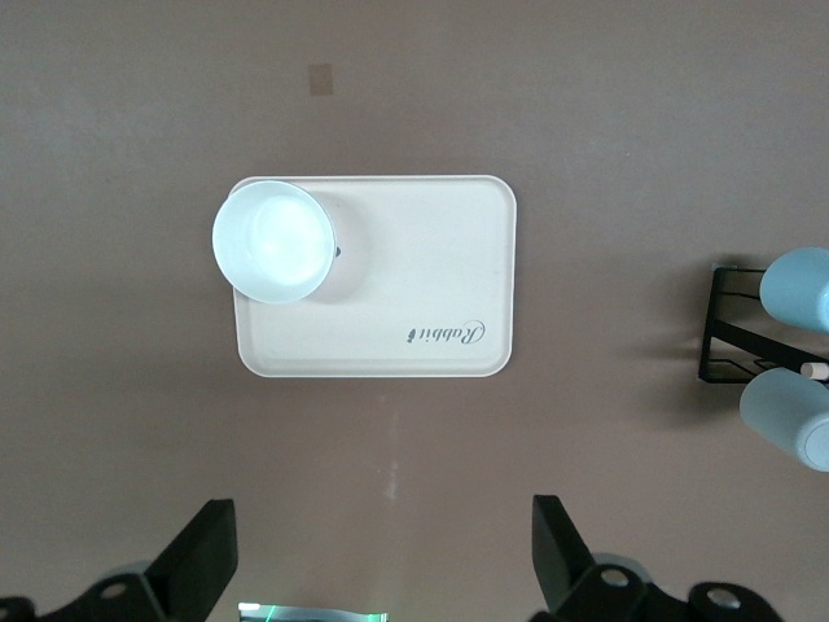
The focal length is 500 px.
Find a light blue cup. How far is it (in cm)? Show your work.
Location: (795, 281)
Edges: (794, 250), (794, 325)
Apparent span = 325 - 250 = 75 px
Real span ≈ 7.1 cm
Distance from the camera = focal length × real span / apparent span = 500 × 7.1 / 75 = 47.3 cm
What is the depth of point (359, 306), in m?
0.560
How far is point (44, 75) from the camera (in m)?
0.510
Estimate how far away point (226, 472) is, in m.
0.605
